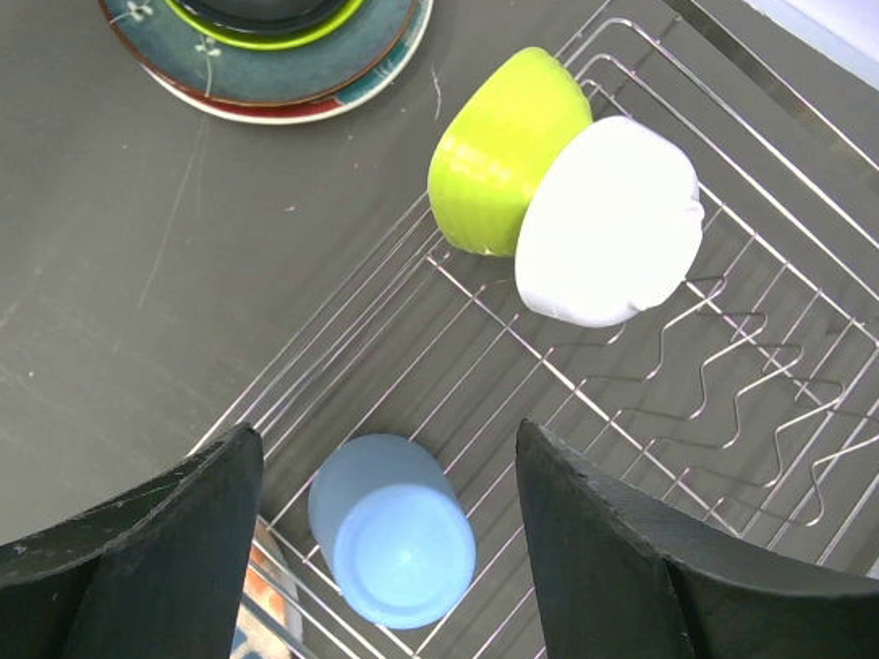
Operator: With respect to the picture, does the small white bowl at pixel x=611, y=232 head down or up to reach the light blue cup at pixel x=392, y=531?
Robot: down
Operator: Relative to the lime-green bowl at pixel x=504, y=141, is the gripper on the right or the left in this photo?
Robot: left
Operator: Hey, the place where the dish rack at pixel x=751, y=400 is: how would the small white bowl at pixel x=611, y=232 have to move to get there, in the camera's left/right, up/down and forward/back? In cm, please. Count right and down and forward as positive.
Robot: [+15.0, +9.1, +15.2]
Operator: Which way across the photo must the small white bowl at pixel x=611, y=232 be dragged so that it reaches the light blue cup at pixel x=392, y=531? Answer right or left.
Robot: left
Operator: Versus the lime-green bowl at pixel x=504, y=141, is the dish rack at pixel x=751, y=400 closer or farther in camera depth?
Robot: farther
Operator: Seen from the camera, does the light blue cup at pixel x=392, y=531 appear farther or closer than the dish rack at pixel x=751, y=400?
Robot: closer
